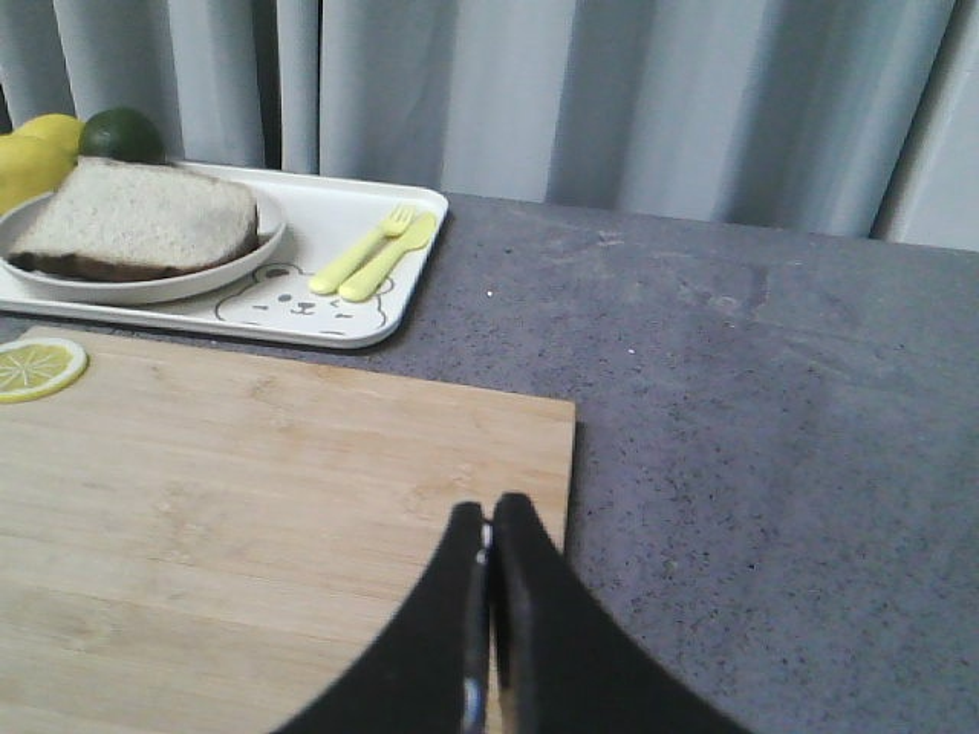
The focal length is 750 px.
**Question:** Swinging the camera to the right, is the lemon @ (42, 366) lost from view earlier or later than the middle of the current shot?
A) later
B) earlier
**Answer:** B) earlier

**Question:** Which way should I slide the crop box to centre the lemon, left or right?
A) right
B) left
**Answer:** B) left

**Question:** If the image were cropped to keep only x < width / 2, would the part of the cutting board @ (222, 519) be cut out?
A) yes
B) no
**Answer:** B) no

